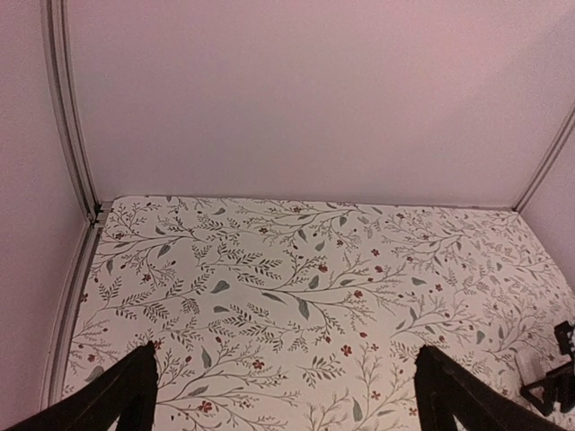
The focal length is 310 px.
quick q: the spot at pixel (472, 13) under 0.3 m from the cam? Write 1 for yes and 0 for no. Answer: 0
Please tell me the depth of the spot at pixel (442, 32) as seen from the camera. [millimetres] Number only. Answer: 426
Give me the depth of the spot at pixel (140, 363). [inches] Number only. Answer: 3.2
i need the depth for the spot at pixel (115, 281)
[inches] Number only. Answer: 16.4
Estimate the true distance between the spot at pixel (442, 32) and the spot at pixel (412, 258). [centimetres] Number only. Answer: 42.8
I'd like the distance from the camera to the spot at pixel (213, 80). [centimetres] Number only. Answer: 44.1
